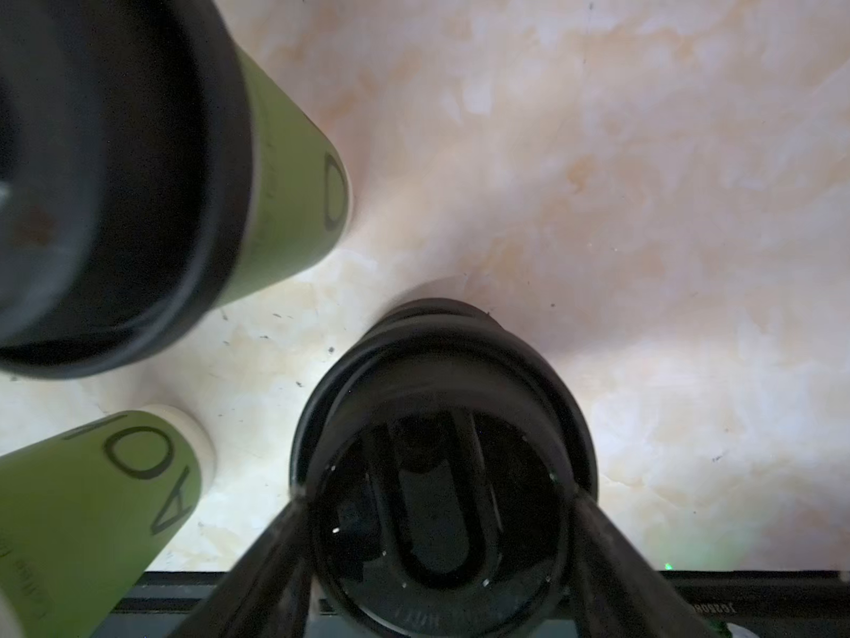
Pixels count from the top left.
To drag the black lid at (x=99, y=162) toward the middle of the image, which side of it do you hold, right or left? Right
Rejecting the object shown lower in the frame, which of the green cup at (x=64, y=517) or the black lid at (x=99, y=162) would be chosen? The black lid
